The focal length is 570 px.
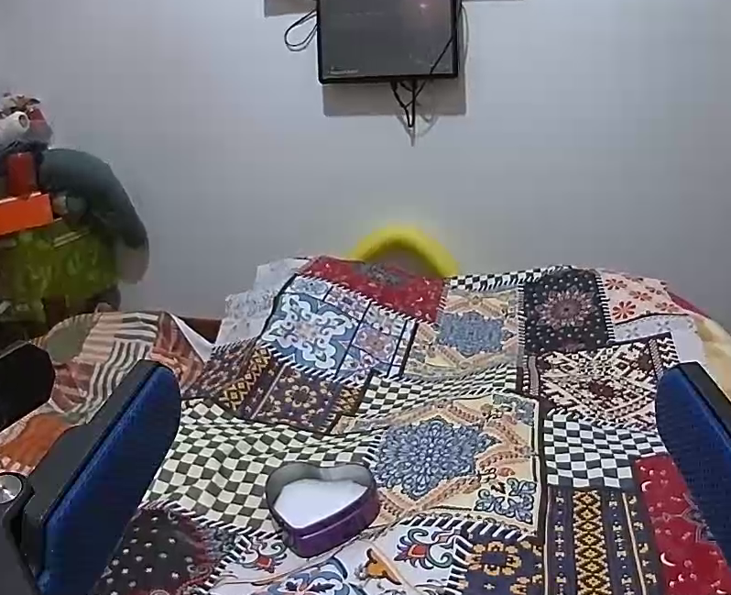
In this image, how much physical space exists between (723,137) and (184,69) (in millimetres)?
1673

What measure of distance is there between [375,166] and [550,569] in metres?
1.384

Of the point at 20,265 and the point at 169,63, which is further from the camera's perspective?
the point at 169,63

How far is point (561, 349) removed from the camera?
0.824m

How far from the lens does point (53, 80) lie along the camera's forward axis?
1.776m

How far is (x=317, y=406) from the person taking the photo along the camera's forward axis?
725mm

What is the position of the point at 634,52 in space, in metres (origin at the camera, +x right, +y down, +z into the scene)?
(0.740, -0.658, 1.326)

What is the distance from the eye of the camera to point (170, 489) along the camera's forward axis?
0.536 m

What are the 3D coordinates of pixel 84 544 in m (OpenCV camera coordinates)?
(-0.045, 0.041, 0.078)

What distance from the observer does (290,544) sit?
17.79 inches

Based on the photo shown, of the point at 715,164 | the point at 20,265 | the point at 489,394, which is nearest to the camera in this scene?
the point at 489,394

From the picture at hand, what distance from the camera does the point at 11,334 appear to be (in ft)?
5.351

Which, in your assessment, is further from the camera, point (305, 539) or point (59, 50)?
point (59, 50)

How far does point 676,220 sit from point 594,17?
0.636m

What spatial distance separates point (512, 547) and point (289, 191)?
1.451 metres

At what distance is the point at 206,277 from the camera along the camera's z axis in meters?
1.889

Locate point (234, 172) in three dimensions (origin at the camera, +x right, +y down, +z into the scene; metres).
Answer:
(-0.420, -0.384, 1.732)

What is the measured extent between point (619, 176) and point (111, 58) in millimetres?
1698

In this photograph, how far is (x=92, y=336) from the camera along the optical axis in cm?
123.7

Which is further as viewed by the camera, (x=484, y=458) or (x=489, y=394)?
(x=489, y=394)

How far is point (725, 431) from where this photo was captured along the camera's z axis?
86 mm

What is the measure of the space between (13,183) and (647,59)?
188.7 centimetres

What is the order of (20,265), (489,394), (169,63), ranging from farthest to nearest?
(169,63) > (20,265) > (489,394)
